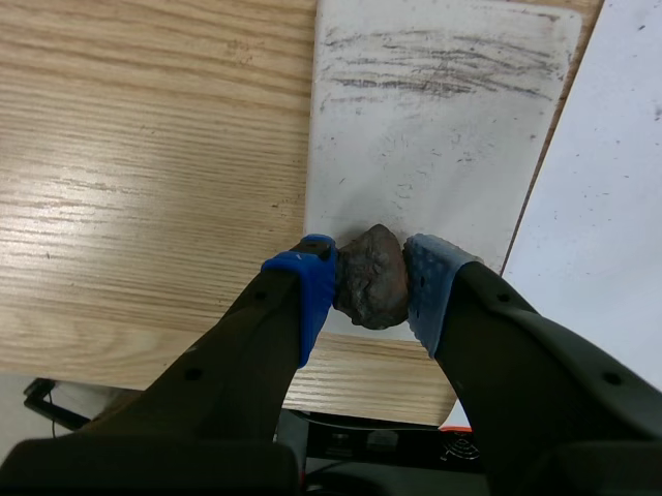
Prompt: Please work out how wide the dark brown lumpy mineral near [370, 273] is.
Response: 23 millimeters, roughly.

